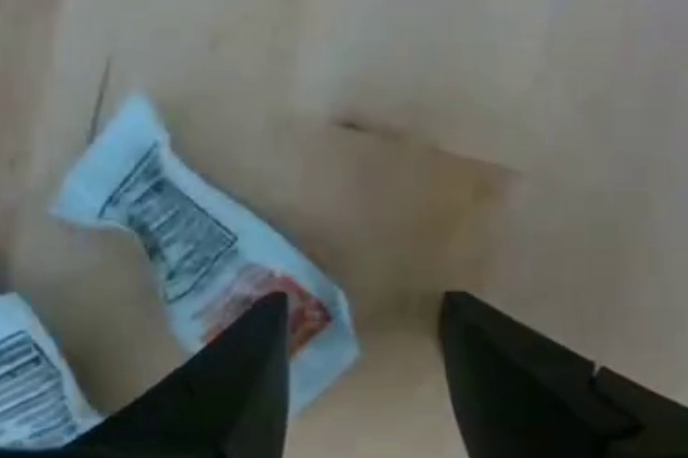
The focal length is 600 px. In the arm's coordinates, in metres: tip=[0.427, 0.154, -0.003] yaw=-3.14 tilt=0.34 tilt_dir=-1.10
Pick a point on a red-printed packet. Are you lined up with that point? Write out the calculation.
Red-printed packet: pixel (205, 263)
Spot straight below the gripper: (382, 322)
Gap right in the picture: about -0.033 m
Gap up in the picture: about 0.010 m
Picture right, in the arm's axes = (cos(yaw), sin(yaw)) = (cos(-3.14), sin(-3.14)) = (-1.000, -0.002)
Picture up, in the arm's axes = (-sin(yaw), cos(yaw)) = (0.002, -1.000)
Move = gap right * picture right + gap up * picture up = -0.033 * (-1.000, -0.002) + 0.010 * (0.002, -1.000) = (0.033, -0.010) m
New position = tip + move = (0.427, 0.154) + (0.033, -0.010) = (0.460, 0.144) m
Distance to move = sqrt(0.033^2 + (-0.010)^2) = 0.034 m
Lined up (within 0.02 m)? 0.034 >= 0.02, so no
